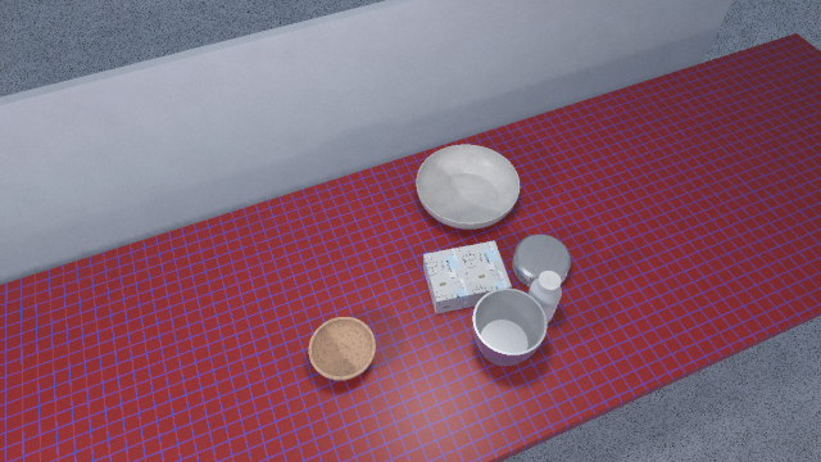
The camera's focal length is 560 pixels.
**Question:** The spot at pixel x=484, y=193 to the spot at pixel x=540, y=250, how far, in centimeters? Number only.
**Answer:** 15.7

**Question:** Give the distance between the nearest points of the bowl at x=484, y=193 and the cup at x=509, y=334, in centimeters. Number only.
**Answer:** 13.0

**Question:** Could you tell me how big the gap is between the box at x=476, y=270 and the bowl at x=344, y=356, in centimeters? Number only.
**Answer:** 10.1

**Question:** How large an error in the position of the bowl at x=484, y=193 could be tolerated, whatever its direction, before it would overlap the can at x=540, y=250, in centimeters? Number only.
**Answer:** 4.7

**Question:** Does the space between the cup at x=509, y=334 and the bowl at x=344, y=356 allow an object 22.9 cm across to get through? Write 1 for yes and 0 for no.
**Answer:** 0

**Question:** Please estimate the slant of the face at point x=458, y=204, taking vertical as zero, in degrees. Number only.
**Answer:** 90

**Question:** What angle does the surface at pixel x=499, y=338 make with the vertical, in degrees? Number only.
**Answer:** 90

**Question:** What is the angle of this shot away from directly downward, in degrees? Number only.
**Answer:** 35

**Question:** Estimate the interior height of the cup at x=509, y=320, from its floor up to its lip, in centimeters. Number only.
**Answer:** 6.6

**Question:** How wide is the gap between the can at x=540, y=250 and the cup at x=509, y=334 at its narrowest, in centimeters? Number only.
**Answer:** 5.5

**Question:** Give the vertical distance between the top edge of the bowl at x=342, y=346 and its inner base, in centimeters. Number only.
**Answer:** 3.0

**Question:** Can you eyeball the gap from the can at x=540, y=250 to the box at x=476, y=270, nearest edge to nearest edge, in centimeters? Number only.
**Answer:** 2.2

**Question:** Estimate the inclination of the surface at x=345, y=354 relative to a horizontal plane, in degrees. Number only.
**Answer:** 0

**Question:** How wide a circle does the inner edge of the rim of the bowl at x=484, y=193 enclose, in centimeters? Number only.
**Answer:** 16.6

